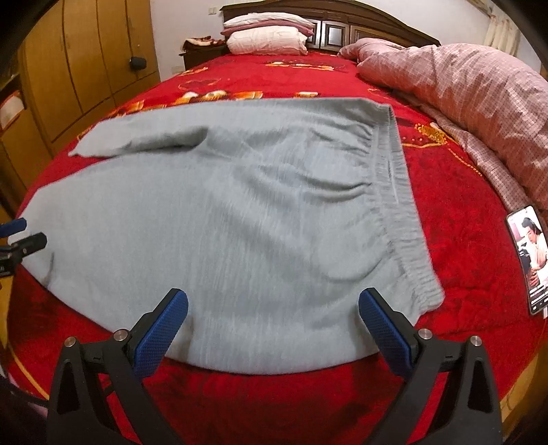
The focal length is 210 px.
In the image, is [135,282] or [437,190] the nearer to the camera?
[135,282]

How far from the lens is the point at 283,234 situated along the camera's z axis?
0.478ft

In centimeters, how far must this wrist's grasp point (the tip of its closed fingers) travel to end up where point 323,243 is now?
4.4

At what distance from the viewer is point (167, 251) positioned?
0.475 ft

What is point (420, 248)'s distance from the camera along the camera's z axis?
134 millimetres

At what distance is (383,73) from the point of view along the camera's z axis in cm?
44.2

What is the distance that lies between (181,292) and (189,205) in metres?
0.086

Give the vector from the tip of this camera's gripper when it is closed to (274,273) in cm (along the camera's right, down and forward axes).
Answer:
(-0.1, -0.9, 0.2)

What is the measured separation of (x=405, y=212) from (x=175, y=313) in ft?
0.605

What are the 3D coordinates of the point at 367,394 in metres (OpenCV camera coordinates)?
(0.054, 0.096, 0.086)

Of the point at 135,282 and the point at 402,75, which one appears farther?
the point at 402,75

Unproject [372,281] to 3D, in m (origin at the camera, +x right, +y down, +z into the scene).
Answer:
(0.064, 0.034, 0.125)

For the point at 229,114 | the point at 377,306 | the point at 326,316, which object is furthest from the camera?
the point at 229,114

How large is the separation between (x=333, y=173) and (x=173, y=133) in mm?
176

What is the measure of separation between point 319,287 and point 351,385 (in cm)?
6.7

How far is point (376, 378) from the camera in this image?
0.301 ft

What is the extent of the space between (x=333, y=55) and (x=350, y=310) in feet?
5.805

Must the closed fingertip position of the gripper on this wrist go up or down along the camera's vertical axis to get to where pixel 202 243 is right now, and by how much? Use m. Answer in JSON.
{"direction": "up", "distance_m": 0.027}

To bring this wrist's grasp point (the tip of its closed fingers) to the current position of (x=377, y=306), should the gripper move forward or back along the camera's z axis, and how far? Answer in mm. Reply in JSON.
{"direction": "back", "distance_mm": 43}

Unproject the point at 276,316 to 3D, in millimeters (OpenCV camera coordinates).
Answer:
(1, 51, 118)

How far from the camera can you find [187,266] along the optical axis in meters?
0.138

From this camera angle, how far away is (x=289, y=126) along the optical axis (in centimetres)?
23.1

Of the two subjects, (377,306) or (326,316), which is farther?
(326,316)

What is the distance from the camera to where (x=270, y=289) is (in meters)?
0.127

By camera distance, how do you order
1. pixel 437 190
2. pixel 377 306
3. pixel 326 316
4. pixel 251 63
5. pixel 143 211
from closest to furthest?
pixel 377 306 < pixel 326 316 < pixel 143 211 < pixel 437 190 < pixel 251 63

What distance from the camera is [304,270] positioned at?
13.2 cm

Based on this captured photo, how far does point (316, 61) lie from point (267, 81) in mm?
691
